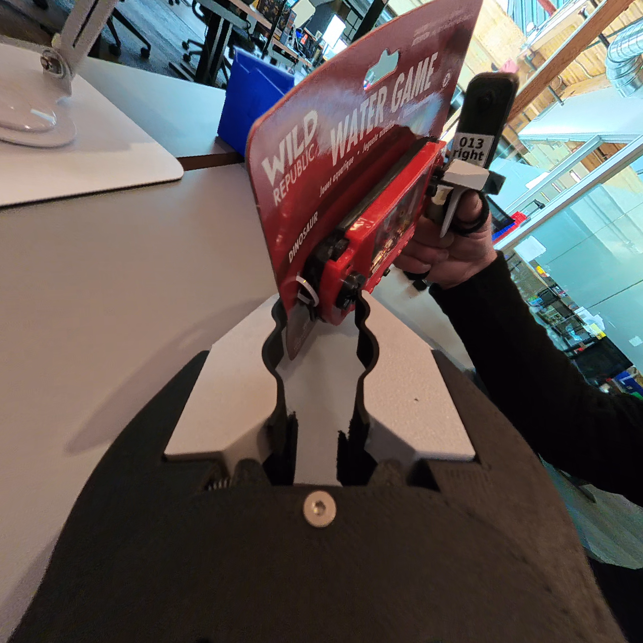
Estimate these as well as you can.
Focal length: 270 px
Prompt: I'm wondering how far the grey counter at 122,295 is from the blue bin at 254,97. In centimetres, please. Round it.
Response: around 33 cm

Prompt: I'm wondering how far the point at 198,175 is from the red toy package at 348,167. In centimetres, please. Round it.
Response: around 26 cm

Prompt: I'm wondering how far the point at 385,11 is from the point at 545,386. In centimetres, please. Round it.
Response: around 745 cm

Prompt: I'm wondering how far the point at 325,492 is from the point at 52,334. In centimetres, please. Round it.
Response: around 17 cm

Prompt: I'm wondering how far the point at 395,228 is from the point at 619,452. In centimetres, please. Round it.
Response: around 39 cm

